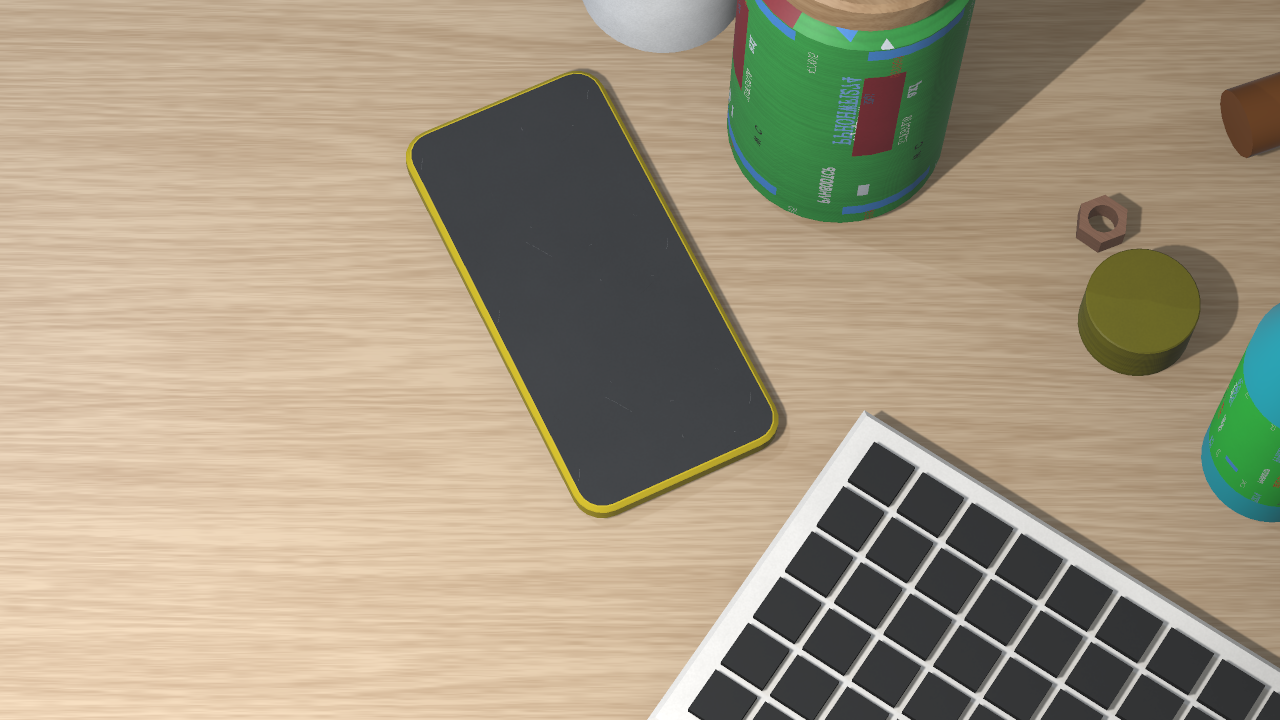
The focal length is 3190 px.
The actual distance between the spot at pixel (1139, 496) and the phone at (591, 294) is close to 20 centimeters.
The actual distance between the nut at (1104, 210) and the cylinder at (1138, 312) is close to 5 centimeters.
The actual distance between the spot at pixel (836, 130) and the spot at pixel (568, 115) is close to 12 centimeters.
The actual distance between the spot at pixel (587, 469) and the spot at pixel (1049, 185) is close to 19 centimeters.
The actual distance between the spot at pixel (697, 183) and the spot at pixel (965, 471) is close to 14 centimeters.
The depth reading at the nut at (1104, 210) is 110 centimeters.
